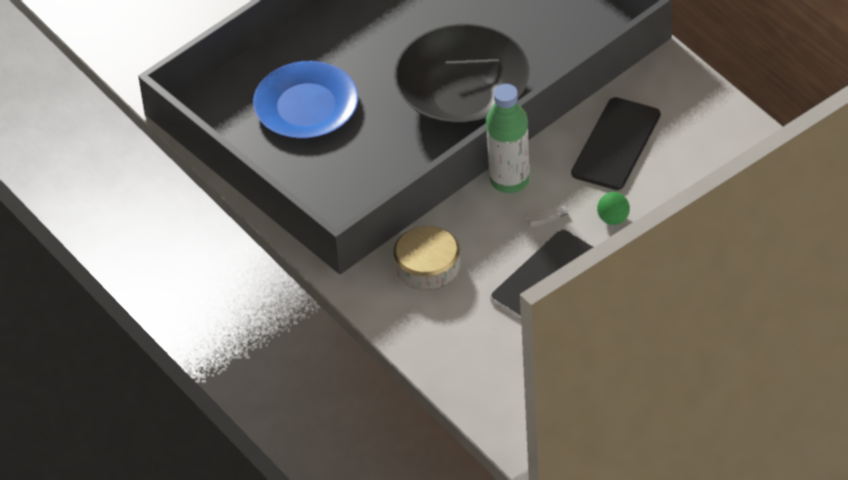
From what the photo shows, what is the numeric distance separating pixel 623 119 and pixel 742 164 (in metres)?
0.608

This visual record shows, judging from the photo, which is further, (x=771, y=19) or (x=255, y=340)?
(x=255, y=340)

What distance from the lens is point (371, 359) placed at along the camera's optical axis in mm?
5397

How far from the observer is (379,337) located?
168.46 inches

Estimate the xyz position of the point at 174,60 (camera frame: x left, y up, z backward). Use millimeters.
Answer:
(333, 239, -4521)

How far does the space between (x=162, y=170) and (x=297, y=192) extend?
1.275 metres

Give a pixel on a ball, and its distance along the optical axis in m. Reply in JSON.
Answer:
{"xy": [613, 208], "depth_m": 4.351}

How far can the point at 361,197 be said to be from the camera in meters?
4.432

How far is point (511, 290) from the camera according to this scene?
430.8 centimetres

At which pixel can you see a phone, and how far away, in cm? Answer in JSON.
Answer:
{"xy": [616, 143], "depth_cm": 446.4}

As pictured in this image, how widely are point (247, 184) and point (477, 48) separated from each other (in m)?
0.385

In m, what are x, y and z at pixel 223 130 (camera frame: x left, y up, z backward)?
(0.267, 0.146, -4.524)

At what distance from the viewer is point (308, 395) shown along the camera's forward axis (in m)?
5.355

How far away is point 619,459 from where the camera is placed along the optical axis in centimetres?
411.4

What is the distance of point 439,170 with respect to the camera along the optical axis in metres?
4.377

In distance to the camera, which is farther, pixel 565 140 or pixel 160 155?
pixel 160 155

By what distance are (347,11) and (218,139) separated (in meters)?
0.345

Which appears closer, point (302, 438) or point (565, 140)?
point (565, 140)

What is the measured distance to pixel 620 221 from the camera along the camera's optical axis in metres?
4.362
